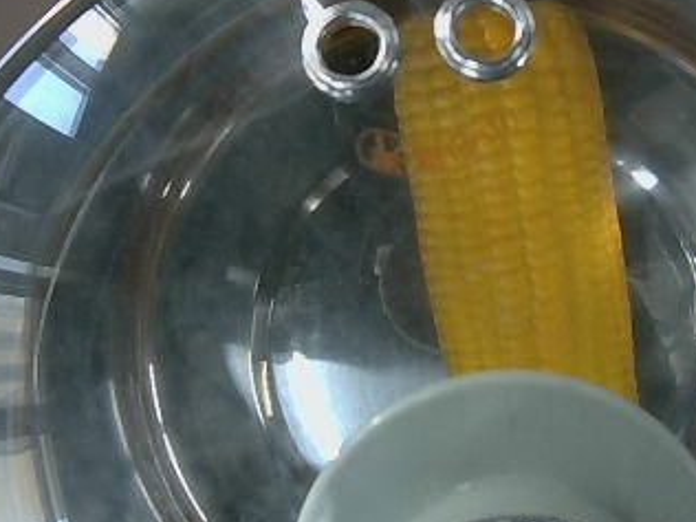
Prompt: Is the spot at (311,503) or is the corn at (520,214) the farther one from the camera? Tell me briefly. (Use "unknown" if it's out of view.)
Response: The corn at (520,214).

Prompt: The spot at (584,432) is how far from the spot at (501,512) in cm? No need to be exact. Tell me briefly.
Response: My estimate is 2 cm.

